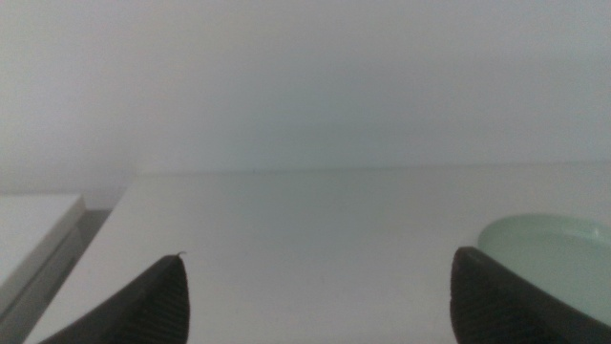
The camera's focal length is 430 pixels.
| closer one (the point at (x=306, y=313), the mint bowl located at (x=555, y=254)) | the point at (x=306, y=313) |
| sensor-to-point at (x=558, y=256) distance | 462mm |
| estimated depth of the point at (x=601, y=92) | 634mm |
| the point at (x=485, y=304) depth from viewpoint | 99mm |
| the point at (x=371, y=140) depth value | 638mm |
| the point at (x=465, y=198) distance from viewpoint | 590mm |
